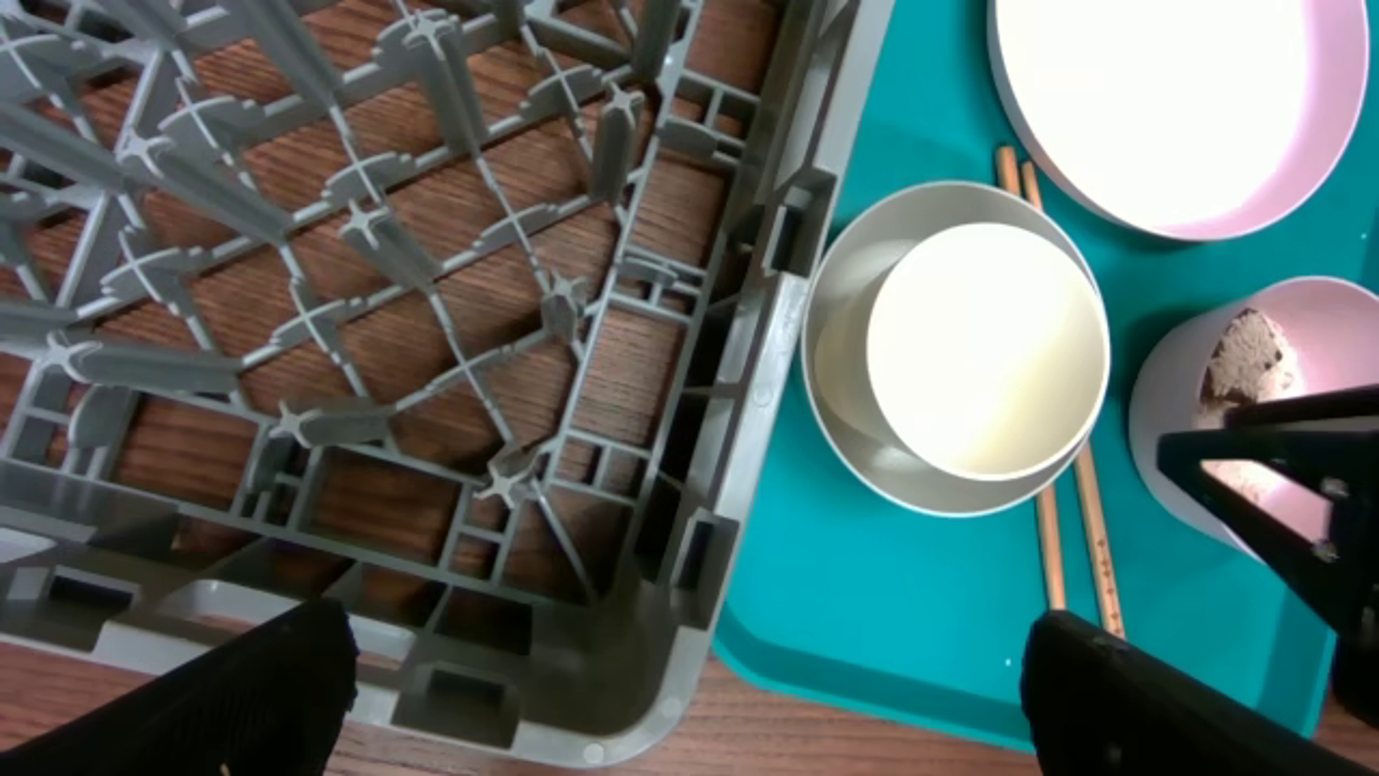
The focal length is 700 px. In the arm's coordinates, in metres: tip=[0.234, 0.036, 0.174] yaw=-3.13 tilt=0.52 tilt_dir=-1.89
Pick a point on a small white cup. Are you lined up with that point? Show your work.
Small white cup: at (964, 345)
Where the gripper would land: (606, 494)
Error right in the picture: about 0.101 m
Error up in the picture: about 0.051 m
Picture right, in the arm's axes = (cos(yaw), sin(yaw)) = (cos(-3.13), sin(-3.13)) = (-1.000, -0.012)
Picture up, in the arm's axes = (-sin(yaw), cos(yaw)) = (0.012, -1.000)
Move = error right * picture right + error up * picture up = 0.101 * (-1.000, -0.012) + 0.051 * (0.012, -1.000) = (-0.100, -0.052) m
New position = tip + move = (0.234, 0.036) + (-0.100, -0.052) = (0.134, -0.016) m
Length of the move = sqrt((-0.100)^2 + (-0.052)^2) = 0.113 m
Lined up (within 0.02 m)? 0.113 >= 0.02, so no
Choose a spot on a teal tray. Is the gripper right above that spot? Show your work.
Teal tray: at (884, 606)
Where the gripper would land: (606, 494)
Error right in the picture: about 0.117 m
Error up in the picture: about -0.049 m
Picture right, in the arm's axes = (cos(yaw), sin(yaw)) = (cos(-3.13), sin(-3.13)) = (-1.000, -0.012)
Picture up, in the arm's axes = (-sin(yaw), cos(yaw)) = (0.012, -1.000)
Move = error right * picture right + error up * picture up = 0.117 * (-1.000, -0.012) + (-0.049) * (0.012, -1.000) = (-0.118, 0.048) m
New position = tip + move = (0.234, 0.036) + (-0.118, 0.048) = (0.116, 0.084) m
Length of the move = sqrt((-0.118)^2 + 0.048^2) = 0.127 m
Lined up (within 0.02 m)? 0.127 >= 0.02, so no
